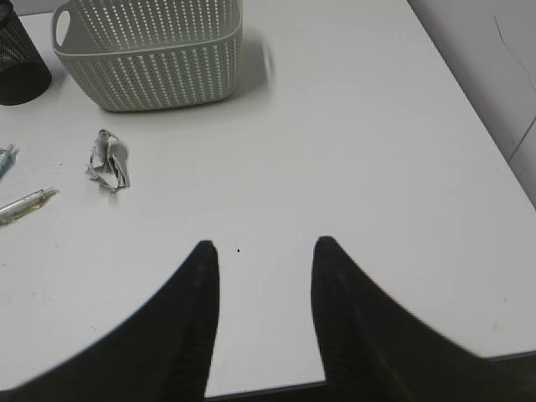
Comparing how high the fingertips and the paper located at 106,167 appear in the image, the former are lower.
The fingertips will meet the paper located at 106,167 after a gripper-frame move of 162 mm to the left, 89 mm down and 309 mm forward.
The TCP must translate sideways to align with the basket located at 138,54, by 122 mm to the left.
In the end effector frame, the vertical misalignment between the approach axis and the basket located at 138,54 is 21 mm up.
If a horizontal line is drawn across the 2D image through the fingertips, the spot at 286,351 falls below it.
